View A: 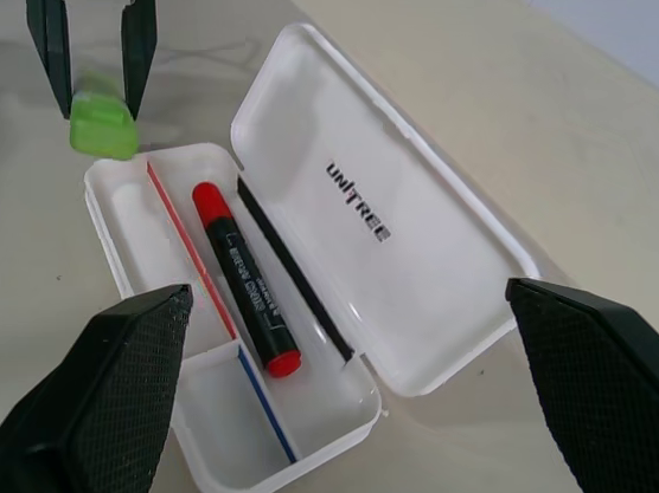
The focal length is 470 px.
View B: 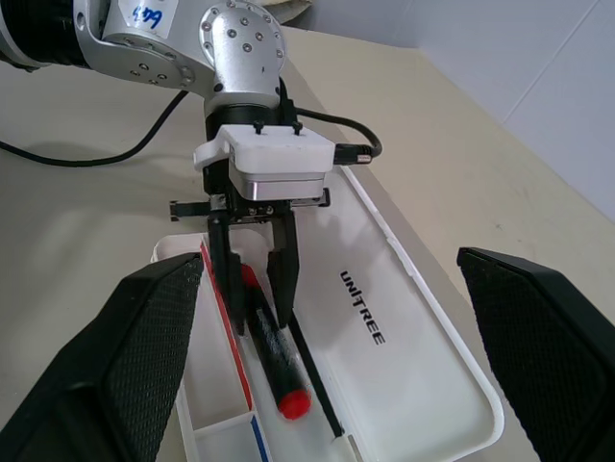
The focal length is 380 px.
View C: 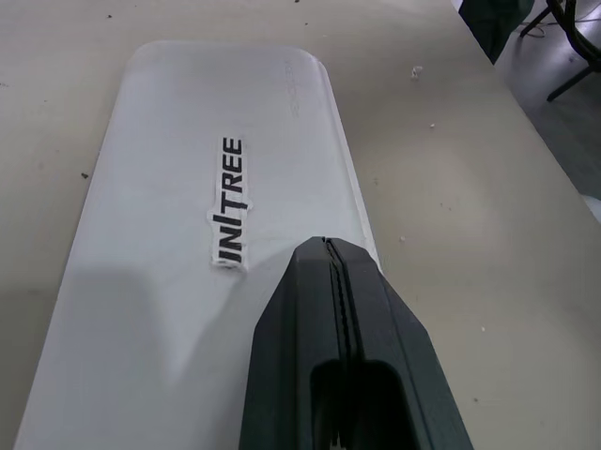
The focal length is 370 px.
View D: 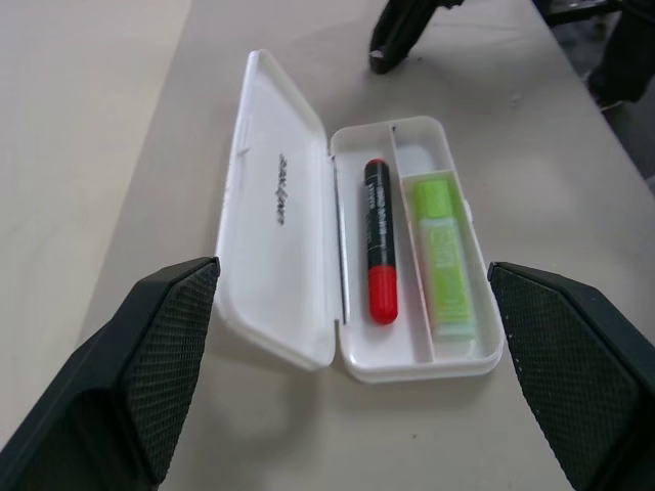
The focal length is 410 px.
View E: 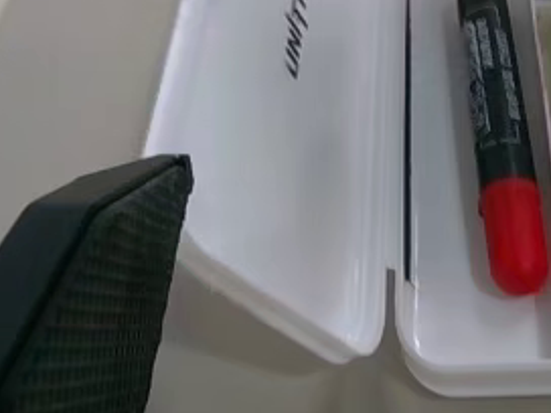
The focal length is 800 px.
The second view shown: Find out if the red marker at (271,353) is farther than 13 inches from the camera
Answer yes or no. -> No.
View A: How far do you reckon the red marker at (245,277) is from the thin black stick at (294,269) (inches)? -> Estimated: 1.3 inches.
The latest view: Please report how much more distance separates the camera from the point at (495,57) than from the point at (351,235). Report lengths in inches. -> Just about 1.5 inches.
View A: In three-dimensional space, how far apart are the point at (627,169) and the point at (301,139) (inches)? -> The distance is about 13.3 inches.
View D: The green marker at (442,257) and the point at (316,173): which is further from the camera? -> Farther: the point at (316,173)
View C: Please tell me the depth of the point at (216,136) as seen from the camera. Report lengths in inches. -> About 5.2 inches.
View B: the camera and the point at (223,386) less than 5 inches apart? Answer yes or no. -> No.
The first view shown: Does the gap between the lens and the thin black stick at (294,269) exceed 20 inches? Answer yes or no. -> No.
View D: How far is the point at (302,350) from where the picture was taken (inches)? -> Roughly 7.2 inches.
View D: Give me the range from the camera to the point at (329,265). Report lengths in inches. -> It's roughly 9.5 inches from the lens.
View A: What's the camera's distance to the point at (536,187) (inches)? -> Estimated at 15.3 inches.
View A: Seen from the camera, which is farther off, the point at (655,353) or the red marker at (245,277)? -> The red marker at (245,277) lies farther out.
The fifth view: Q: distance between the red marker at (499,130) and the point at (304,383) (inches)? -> It comes to 3.7 inches.
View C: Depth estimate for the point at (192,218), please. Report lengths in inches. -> Approximately 4.3 inches.
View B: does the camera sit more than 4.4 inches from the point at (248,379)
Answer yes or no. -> Yes.
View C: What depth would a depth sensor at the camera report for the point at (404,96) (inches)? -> It's roughly 7.7 inches from the lens.
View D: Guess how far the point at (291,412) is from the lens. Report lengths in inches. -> Around 8.5 inches.
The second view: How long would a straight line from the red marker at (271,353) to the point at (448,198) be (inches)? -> Around 13.3 inches, point to point.
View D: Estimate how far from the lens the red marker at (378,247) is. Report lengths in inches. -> Roughly 9.8 inches.
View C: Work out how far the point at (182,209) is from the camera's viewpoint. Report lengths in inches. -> Maybe 4.4 inches.
